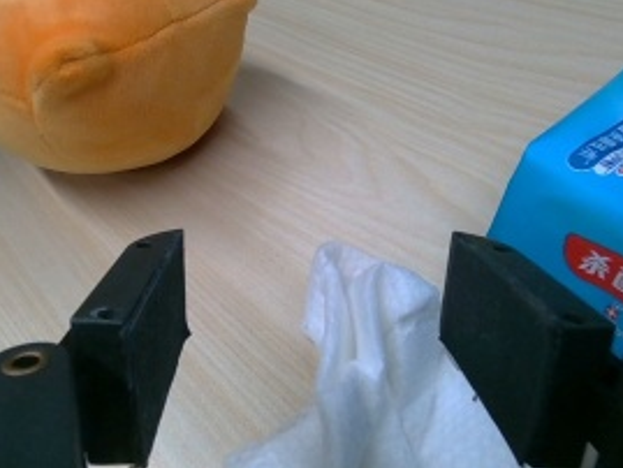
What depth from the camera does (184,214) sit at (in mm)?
222

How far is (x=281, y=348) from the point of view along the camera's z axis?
17.3 cm

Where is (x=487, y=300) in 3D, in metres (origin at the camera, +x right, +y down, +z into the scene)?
(0.028, 0.011, 0.085)

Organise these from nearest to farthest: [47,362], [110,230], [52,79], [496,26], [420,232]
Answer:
[47,362]
[52,79]
[420,232]
[110,230]
[496,26]

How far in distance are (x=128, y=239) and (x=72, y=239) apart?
2.8cm

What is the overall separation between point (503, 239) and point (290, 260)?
8.2 centimetres

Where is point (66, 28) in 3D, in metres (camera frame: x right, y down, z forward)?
(-0.086, -0.072, 0.168)

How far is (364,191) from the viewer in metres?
0.21

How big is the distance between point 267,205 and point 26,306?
0.11m

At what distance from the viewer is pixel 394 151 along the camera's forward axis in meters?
0.23

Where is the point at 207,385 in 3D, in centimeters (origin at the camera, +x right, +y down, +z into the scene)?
(-3.5, 5.1, 16.7)

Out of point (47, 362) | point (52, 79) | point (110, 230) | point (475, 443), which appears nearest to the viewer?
point (47, 362)

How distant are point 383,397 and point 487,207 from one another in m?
0.09

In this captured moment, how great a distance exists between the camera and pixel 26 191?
24.8 centimetres

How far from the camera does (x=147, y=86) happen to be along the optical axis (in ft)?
0.61

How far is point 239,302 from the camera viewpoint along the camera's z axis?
0.19 m

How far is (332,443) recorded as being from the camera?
0.441 feet

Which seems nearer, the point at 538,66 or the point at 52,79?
the point at 52,79

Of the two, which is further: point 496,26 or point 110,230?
point 496,26

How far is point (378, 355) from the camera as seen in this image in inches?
5.82

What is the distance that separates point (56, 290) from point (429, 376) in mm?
151

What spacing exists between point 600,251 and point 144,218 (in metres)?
0.17
